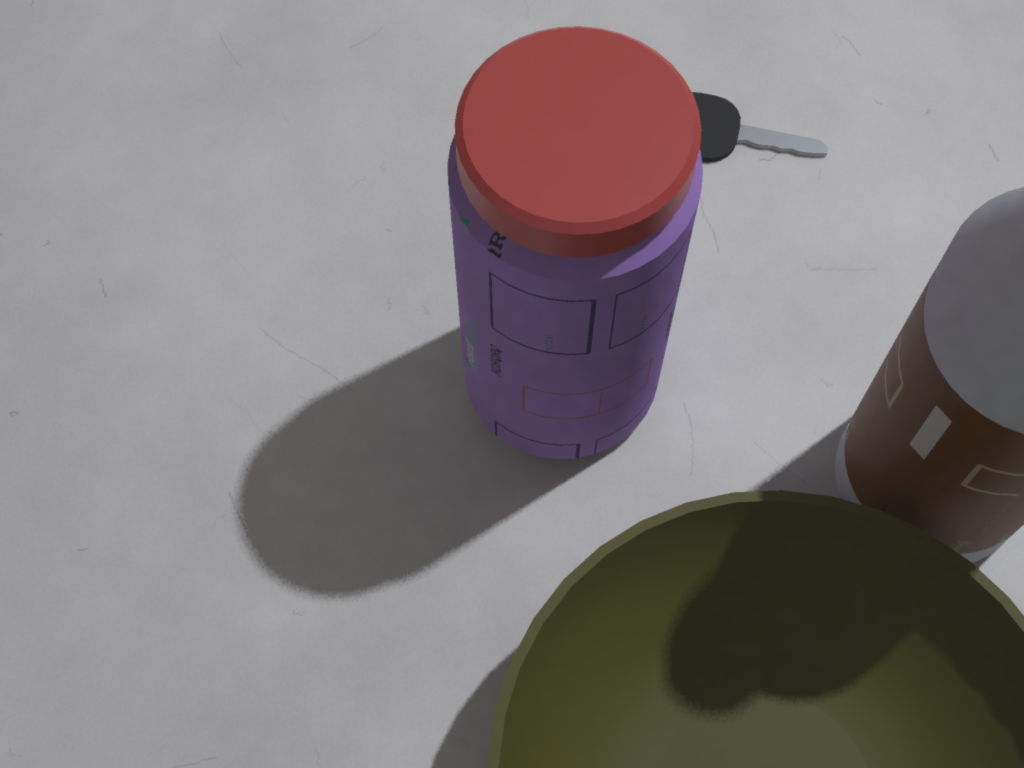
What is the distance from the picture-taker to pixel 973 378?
340mm

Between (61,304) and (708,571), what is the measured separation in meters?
0.23

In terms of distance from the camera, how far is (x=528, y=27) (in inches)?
20.78

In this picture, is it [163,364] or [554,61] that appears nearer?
[554,61]

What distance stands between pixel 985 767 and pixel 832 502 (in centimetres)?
8.6

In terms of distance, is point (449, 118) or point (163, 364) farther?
point (449, 118)

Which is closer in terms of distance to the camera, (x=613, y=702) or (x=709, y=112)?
(x=613, y=702)

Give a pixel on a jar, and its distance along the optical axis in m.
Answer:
[570, 233], 0.328 m

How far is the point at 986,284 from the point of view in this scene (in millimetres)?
328

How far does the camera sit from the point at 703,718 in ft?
1.39

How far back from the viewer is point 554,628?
39.7 centimetres

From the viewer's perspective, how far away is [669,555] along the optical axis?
1.356 feet

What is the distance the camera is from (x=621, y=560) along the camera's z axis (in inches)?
15.92

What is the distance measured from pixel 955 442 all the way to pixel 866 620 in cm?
7.8

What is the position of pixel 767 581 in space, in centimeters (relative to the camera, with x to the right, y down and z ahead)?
(7.5, 5.8, 42.4)

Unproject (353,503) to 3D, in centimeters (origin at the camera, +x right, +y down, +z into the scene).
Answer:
(-5.0, 3.8, 45.4)

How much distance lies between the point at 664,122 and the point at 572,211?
0.03m

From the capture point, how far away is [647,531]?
401 millimetres
